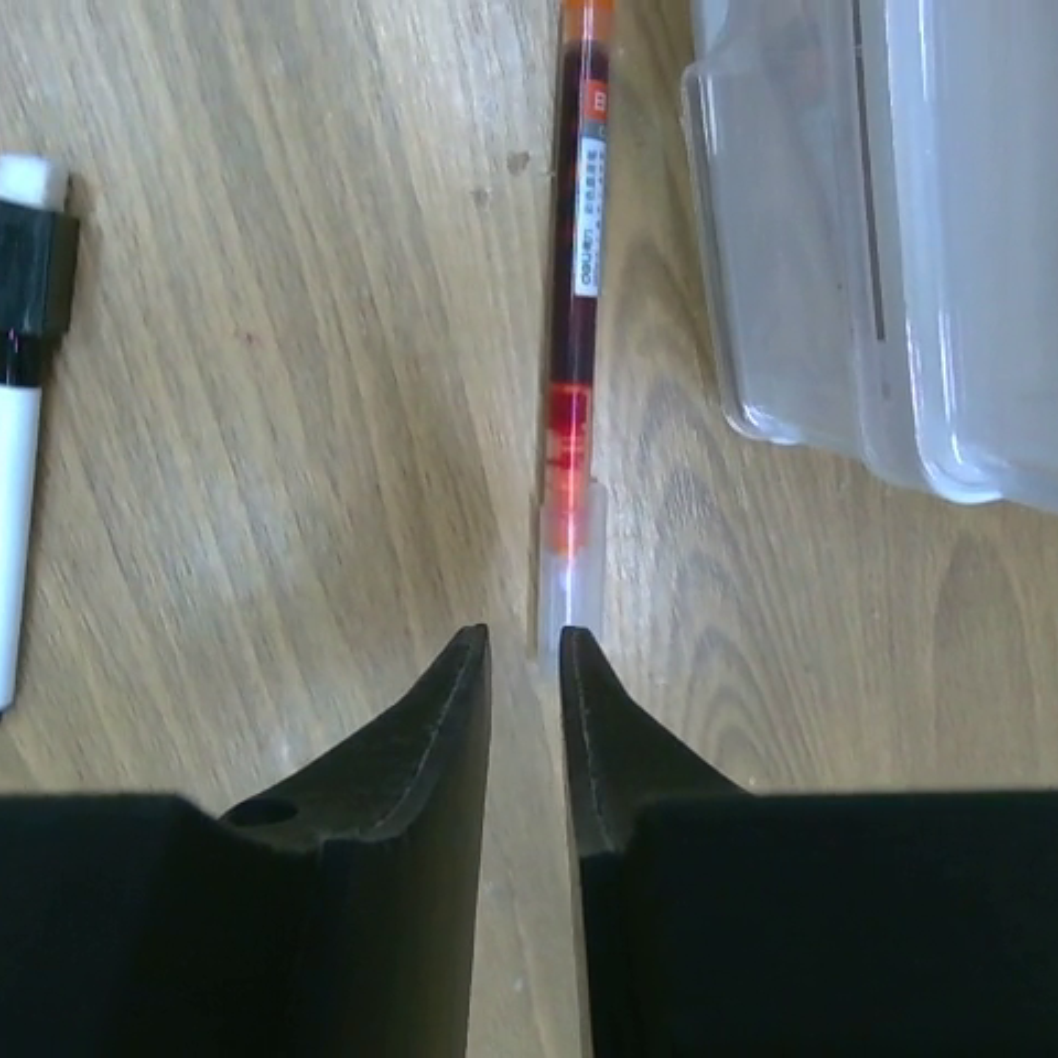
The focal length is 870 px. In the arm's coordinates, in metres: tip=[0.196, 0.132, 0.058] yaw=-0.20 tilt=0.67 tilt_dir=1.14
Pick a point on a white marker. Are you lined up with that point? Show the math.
White marker: at (31, 236)
Spot straight below the gripper: (494, 576)
Gap right in the image ≈ -0.082 m
Gap up in the image ≈ 0.071 m
Image right, in the arm's axes = (cos(yaw), sin(yaw)) = (cos(-0.20), sin(-0.20)) = (0.980, -0.199)
Image up, in the arm's axes = (-sin(yaw), cos(yaw)) = (0.199, 0.980)
Move = gap right · image right + gap up · image up = -0.082 · (0.980, -0.199) + 0.071 · (0.199, 0.980) = (-0.066, 0.086) m
Target = tip + move = (0.196, 0.132) + (-0.066, 0.086) = (0.130, 0.218) m
Distance to move = √((-0.066)² + 0.086²) = 0.108 m
Lined up (within 0.02 m)? 0.108 ≥ 0.02, so no
